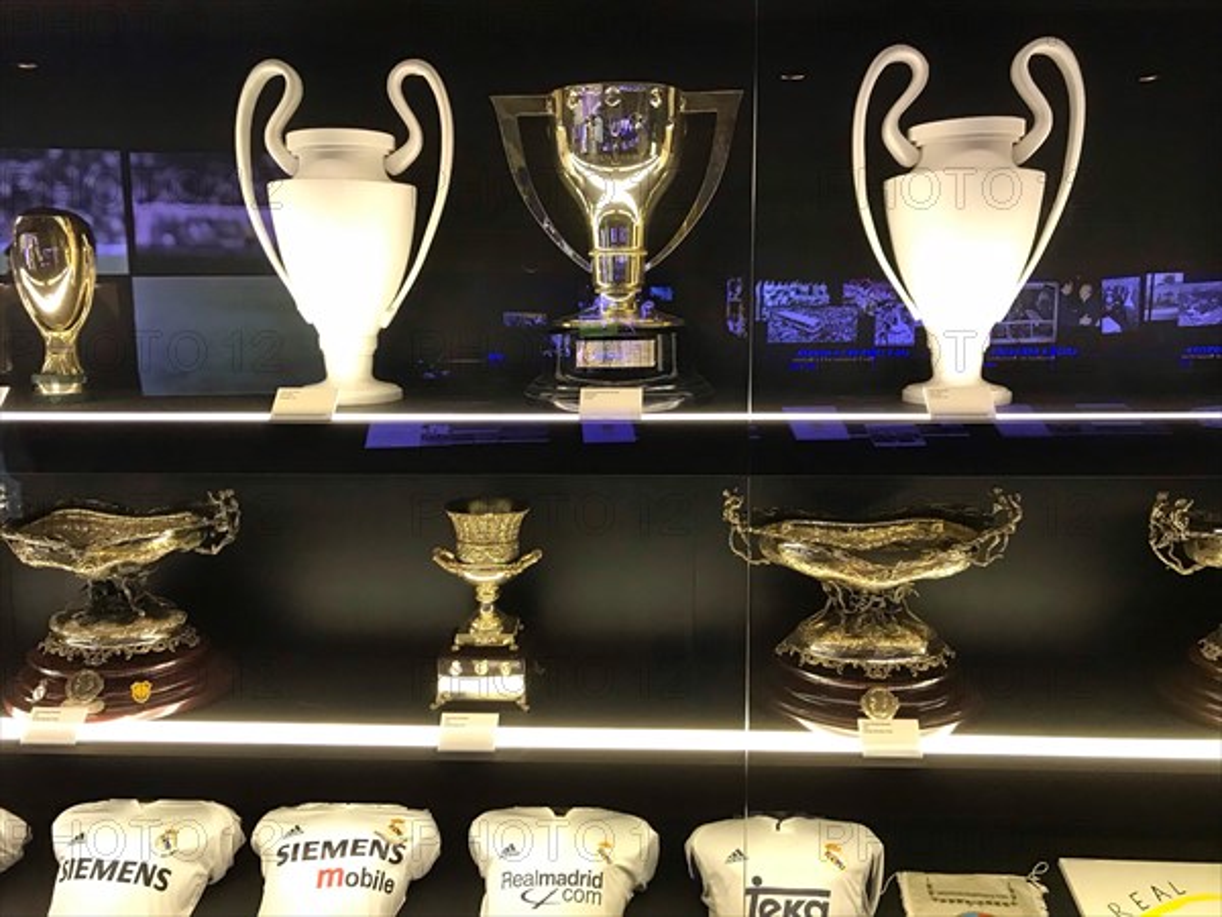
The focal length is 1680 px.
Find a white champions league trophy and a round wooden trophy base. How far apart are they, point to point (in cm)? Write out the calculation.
White champions league trophy: pixel (964, 210), depth ≈ 329.7 cm
Round wooden trophy base: pixel (852, 685), depth ≈ 343.2 cm
Difference across the image ≈ 96.9 cm
Depth difference = 343.2 - 329.7 = 13.5 cm
Straight-line distance = sqrt(difference across the image^2 + depth difference^2) = sqrt(96.9^2 + 13.5^2) = 97.8 cm
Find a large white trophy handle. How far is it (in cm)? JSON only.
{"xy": [891, 143], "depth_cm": 339.4}
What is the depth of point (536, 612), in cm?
396.1
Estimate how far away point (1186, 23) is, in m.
3.709
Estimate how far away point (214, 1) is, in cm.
380.7
